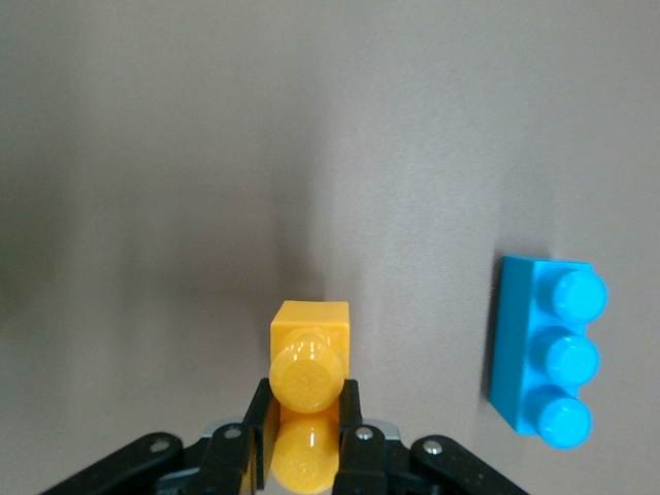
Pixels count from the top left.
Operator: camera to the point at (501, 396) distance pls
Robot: 9.1 in
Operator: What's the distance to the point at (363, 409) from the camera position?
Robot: 9.7 in
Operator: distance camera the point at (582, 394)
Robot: 9.7 in
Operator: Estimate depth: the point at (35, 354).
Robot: 9.4 in
